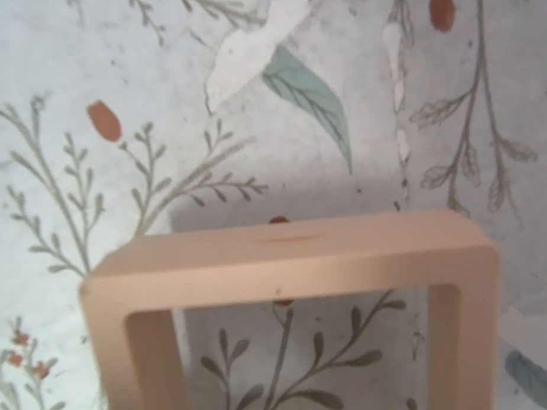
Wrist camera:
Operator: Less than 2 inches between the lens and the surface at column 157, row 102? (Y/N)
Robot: N
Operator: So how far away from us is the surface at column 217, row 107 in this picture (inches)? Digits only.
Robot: 3.6
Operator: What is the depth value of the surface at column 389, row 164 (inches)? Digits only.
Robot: 3.5
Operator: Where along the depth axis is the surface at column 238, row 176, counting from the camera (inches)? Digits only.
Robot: 3.7
